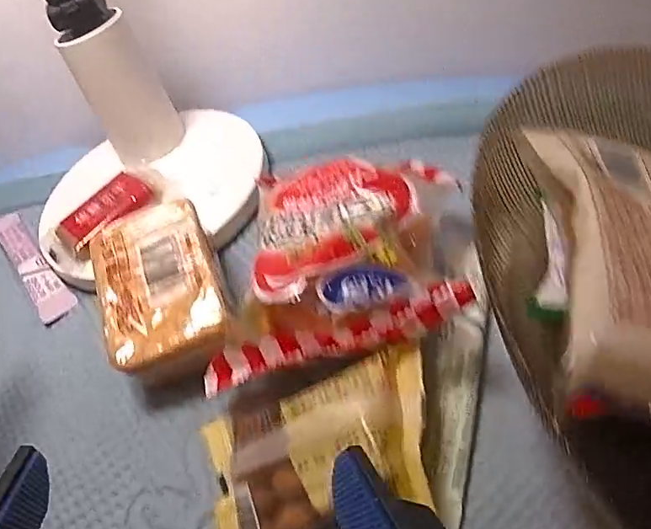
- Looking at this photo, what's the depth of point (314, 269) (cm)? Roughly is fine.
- About 19 centimetres
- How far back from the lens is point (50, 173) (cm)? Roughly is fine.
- About 39 centimetres
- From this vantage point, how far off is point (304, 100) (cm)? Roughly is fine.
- About 38 centimetres
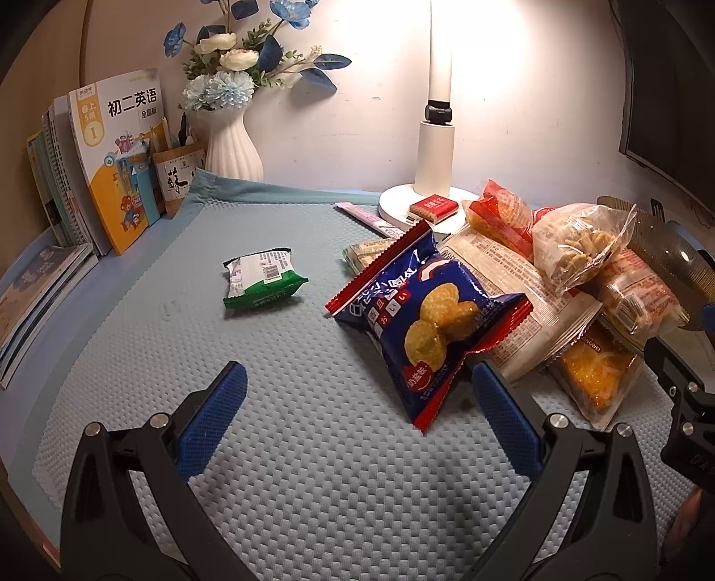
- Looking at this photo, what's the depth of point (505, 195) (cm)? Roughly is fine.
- About 20 centimetres
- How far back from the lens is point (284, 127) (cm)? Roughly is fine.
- About 37 centimetres
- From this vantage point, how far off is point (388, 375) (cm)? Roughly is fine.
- About 16 centimetres
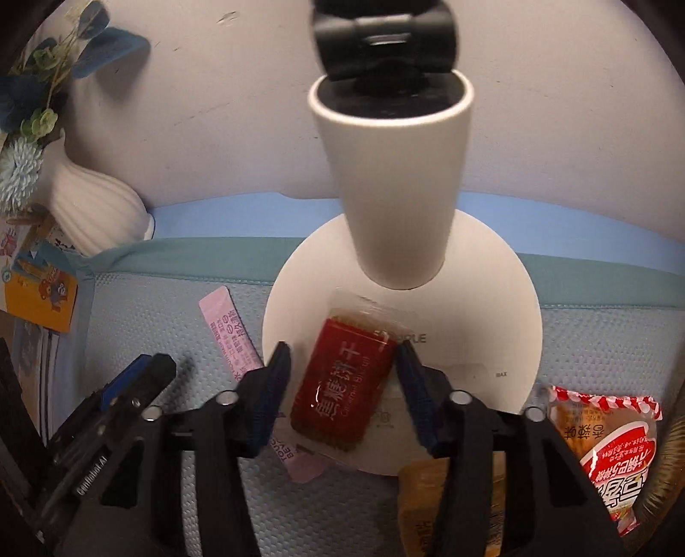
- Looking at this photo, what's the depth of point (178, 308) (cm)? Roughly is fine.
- About 18 centimetres
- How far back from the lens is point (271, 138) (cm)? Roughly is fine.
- About 16 centimetres
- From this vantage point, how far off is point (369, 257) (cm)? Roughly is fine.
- About 11 centimetres
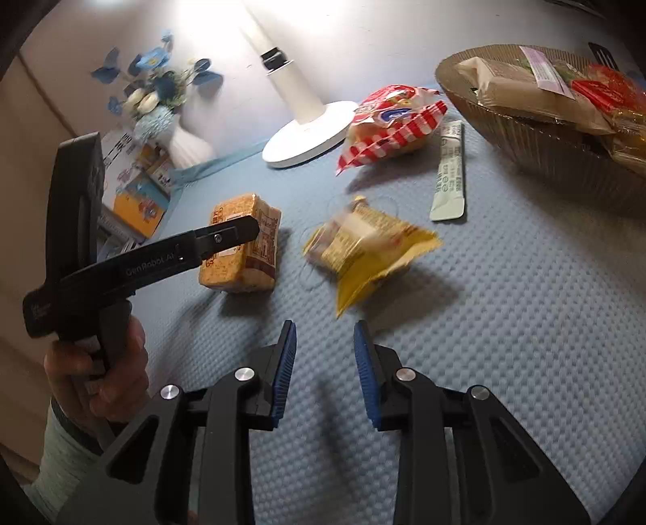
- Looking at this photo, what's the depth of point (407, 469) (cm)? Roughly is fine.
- About 4 centimetres
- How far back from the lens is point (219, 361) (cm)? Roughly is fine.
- About 18 centimetres
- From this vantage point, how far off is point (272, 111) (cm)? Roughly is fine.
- About 41 centimetres
